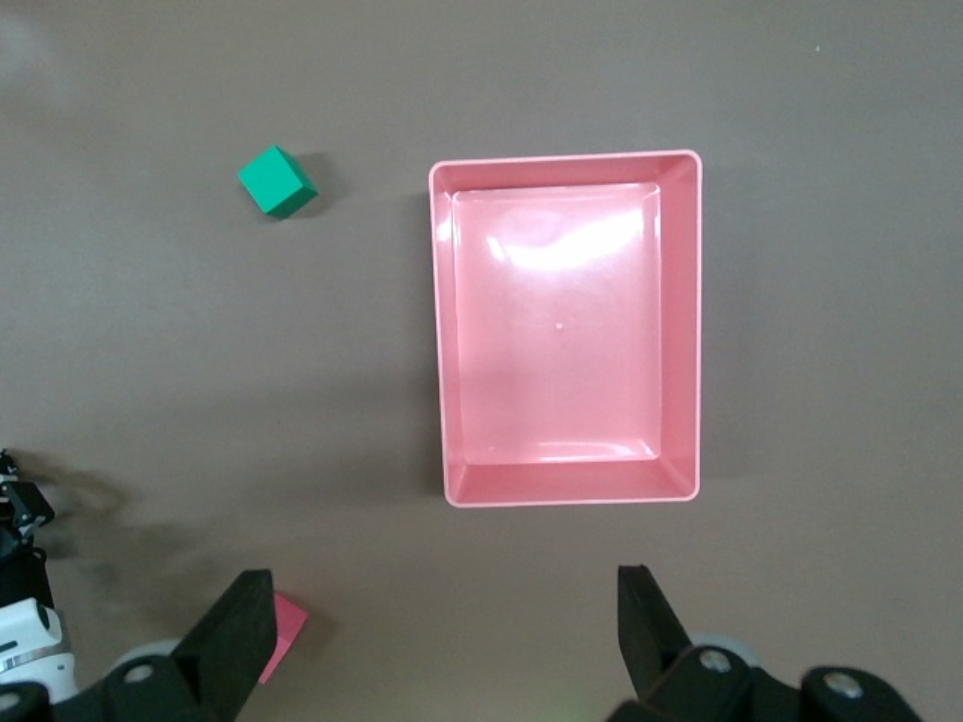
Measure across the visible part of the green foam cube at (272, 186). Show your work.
Actual size ≈ 5.7 cm
Opposite edges: (254, 200), (300, 166)
Apparent size = sqrt((300 - 254)^2 + (200 - 166)^2) = 57 px
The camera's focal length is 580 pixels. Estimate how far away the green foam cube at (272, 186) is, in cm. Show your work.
Distance from the camera = focal length * actual size / apparent size = 580 * 5.7 / 57 = 58.0 cm
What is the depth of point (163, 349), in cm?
65.2
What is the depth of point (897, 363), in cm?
62.0
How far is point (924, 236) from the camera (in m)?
0.601
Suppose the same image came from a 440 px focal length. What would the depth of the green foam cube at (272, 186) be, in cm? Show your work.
Distance from the camera = focal length * actual size / apparent size = 440 * 5.7 / 57 = 44.0 cm
